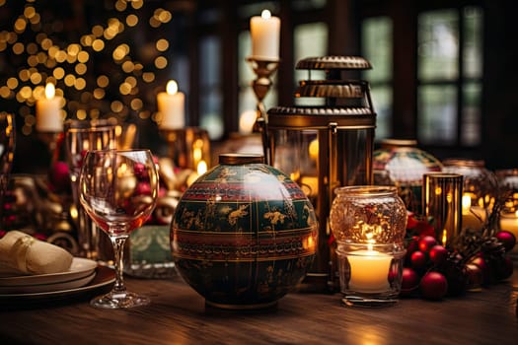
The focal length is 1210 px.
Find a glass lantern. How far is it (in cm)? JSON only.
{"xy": [325, 145], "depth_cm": 159.5}
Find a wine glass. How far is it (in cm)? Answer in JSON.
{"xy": [118, 206], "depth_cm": 150.0}
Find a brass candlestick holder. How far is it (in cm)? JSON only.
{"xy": [260, 95], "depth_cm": 181.5}
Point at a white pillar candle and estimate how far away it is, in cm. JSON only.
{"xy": [265, 35], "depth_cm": 178.1}
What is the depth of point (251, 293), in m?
1.456
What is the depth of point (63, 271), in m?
1.560
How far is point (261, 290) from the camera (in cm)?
145.5
